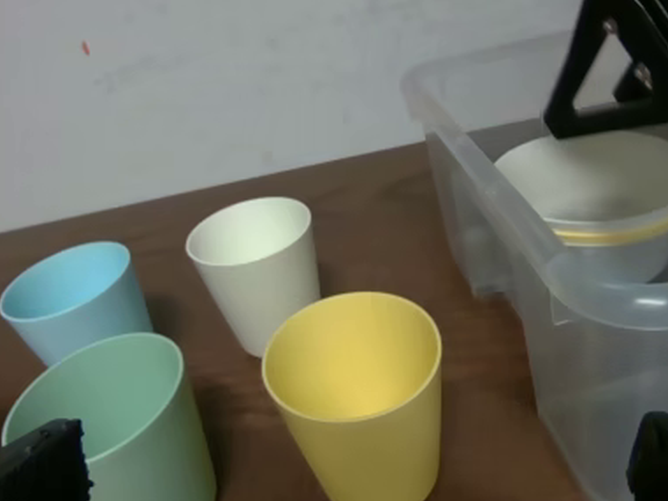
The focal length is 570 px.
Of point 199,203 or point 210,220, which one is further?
point 199,203

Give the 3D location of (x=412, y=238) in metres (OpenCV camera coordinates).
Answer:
(0.062, -0.010, 0.450)

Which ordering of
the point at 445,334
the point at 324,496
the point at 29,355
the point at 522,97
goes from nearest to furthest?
1. the point at 324,496
2. the point at 445,334
3. the point at 522,97
4. the point at 29,355

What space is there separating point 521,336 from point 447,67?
0.179m

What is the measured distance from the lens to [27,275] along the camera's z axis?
35.2cm

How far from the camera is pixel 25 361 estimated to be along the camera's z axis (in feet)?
1.375

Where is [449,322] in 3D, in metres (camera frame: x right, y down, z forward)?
(0.073, 0.046, 0.361)

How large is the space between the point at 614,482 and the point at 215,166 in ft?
1.831

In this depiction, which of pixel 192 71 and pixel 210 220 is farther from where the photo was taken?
pixel 192 71

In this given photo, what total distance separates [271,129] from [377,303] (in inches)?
14.30

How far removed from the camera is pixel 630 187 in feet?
1.191

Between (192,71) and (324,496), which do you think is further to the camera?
(192,71)

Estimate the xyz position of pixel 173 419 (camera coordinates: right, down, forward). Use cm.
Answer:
(-6.7, 7.0, 24.0)

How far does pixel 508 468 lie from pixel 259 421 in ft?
0.452

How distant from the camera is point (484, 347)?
1.106 feet

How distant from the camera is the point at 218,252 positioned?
0.365 m

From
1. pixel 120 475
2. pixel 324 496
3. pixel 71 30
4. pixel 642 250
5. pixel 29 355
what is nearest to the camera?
pixel 120 475

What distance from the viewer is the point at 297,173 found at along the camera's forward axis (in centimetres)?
59.9

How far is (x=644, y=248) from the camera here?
0.306 m

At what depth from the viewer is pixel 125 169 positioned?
60.0 centimetres

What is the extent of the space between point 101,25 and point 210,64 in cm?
10.2

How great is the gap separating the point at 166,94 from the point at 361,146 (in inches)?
7.99

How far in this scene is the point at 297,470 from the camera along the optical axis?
0.292 meters
